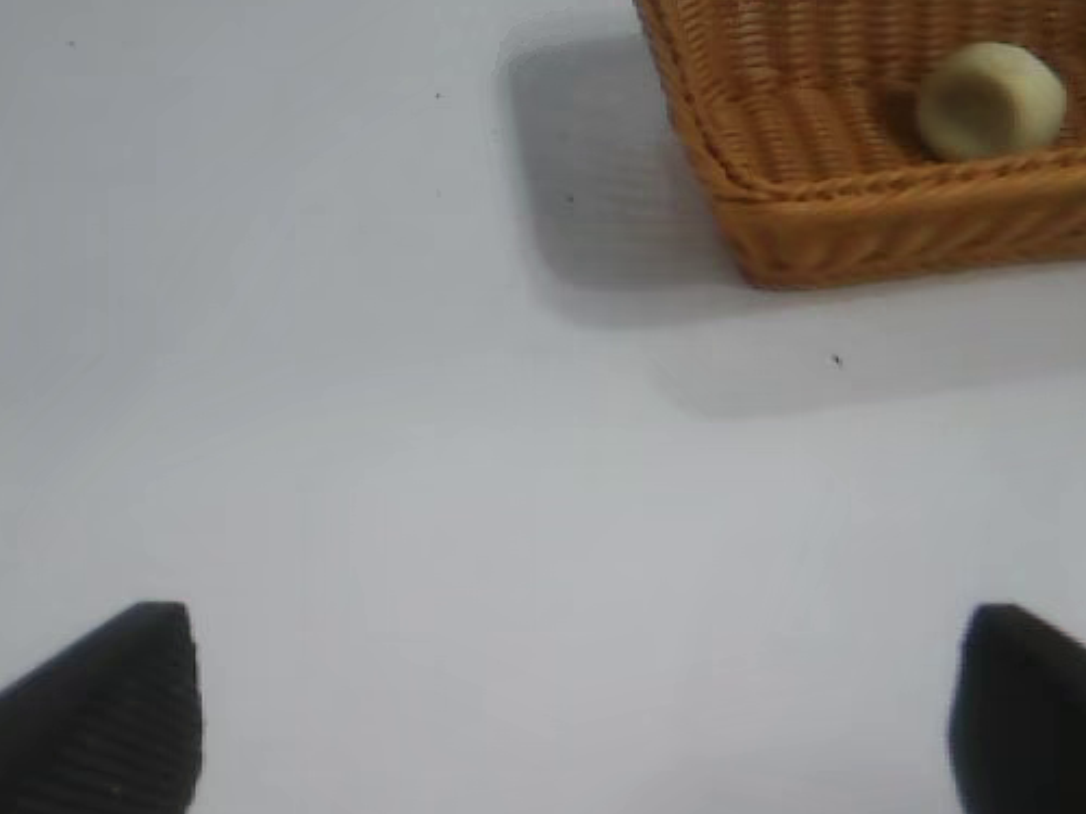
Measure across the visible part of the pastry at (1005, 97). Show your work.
Physical size ≈ 5.9 cm
Edges: (916, 108), (1065, 91)
Apparent size = √((1065 - 916)² + (108 - 91)²) = 150 px
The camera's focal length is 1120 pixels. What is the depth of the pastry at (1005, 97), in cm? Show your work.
Depth = focal length · physical size / apparent size = 1120 · 5.9 / 150 = 44.1 cm
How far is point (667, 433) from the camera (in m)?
0.406
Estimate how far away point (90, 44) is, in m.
0.548
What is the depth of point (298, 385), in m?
0.422
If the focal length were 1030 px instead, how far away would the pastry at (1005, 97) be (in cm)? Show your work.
Depth = focal length · physical size / apparent size = 1030 · 5.9 / 150 = 40.5 cm
